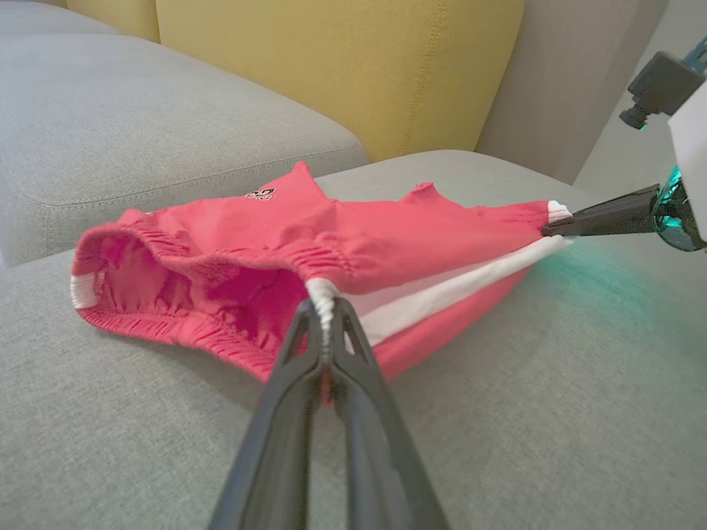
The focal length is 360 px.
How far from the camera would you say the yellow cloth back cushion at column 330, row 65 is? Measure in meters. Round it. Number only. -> 0.73
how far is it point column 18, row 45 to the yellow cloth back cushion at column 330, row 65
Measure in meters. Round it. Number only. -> 0.78
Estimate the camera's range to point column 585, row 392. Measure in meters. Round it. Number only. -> 0.21
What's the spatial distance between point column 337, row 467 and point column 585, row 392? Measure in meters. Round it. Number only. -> 0.15
